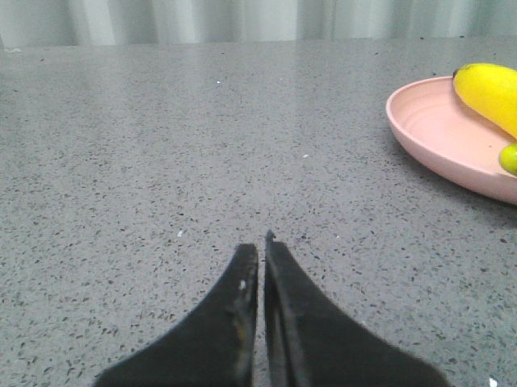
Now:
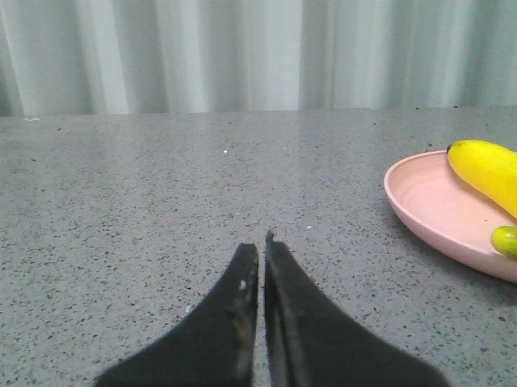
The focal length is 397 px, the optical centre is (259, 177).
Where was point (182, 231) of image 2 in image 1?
[173, 160]
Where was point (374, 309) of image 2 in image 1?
[371, 232]
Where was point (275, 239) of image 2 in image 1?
[270, 167]
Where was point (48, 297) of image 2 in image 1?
[35, 223]
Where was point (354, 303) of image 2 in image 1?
[351, 227]
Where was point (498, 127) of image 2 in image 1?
[505, 57]
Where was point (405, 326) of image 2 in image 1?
[403, 248]
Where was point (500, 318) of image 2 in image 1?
[501, 240]
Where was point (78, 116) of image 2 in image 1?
[62, 47]
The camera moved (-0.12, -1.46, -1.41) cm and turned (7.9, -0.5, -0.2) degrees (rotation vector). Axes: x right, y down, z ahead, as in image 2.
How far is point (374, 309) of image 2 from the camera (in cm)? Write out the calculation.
Same point in image 1: (371, 232)
Lens distortion: small
Without the rotation = (371, 232) rotated by (-7.9, 0.5, 0.2) degrees = (378, 290)
Parallax in y = 290 − 309 = -19 px
Pixels from centre = 290 − 177 = 113 px
Depth = (focal length × move down − pixels from centre × move ahead) ÷ parallax = (397 × (-1.46) − 113 × (-1.41)) ÷ (-19) = (-579.62 − (-159.33)) ÷ (-19) = -420.29 ÷ (-19) = 22.1 cm
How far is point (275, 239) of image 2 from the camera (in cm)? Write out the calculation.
Same point in image 1: (270, 167)
Lens distortion: small
Without the rotation = (270, 167) rotated by (-7.9, 0.5, 0.2) degrees = (273, 222)
Parallax in y = 222 − 239 = -17 px
Pixels from centre = 222 − 177 = 45 px
Depth = (focal length × move down − pixels from centre × move ahead) ÷ parallax = (397 × (-1.46) − 45 × (-1.41)) ÷ (-17) = (-579.62 − (-63.45)) ÷ (-17) = -516.17 ÷ (-17) = 30.4 cm
